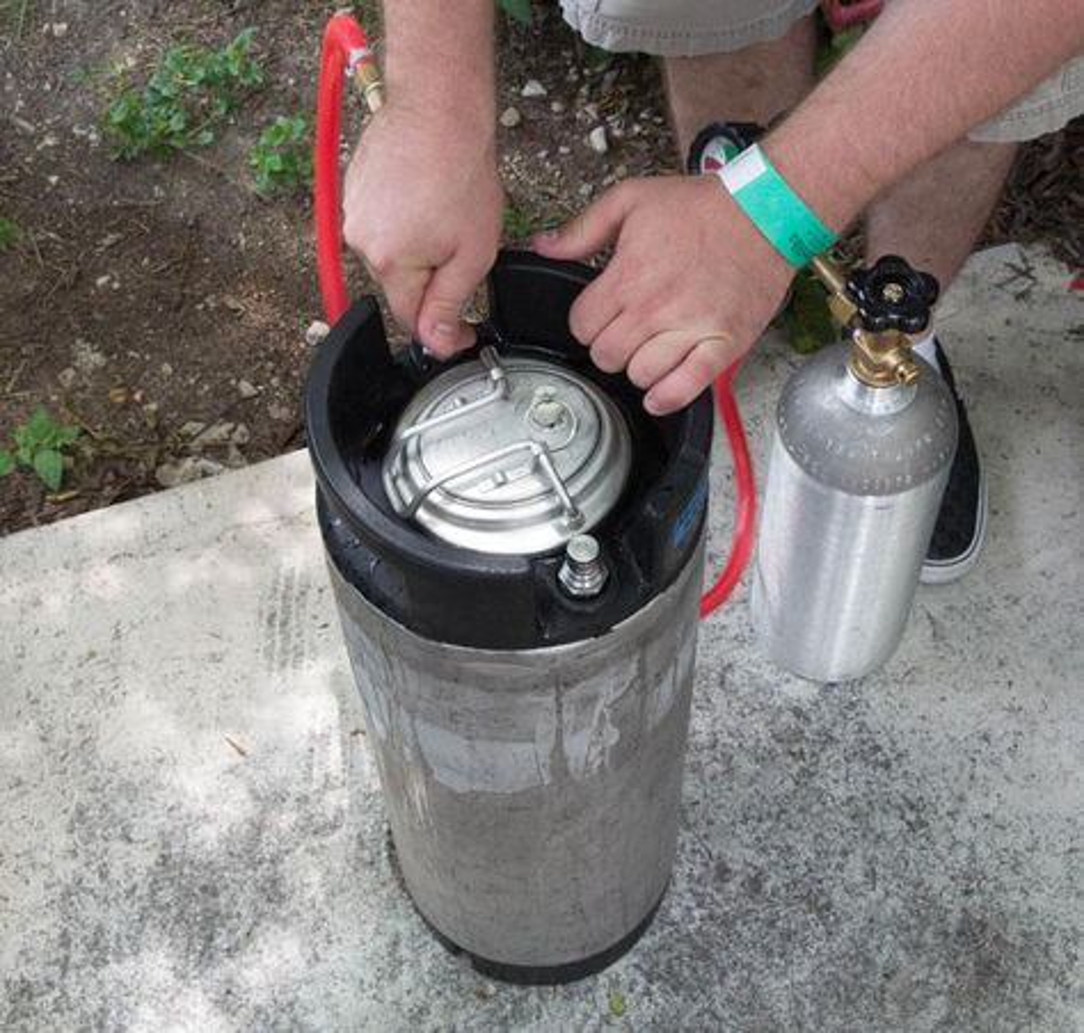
Can I get the width of the keg lid in metres? -> About 0.118 m
The green wristband: how wide in metres? -> About 0.030 m
Measure the width of the stainless steel keg from the image. Use metres. -> About 0.205 m
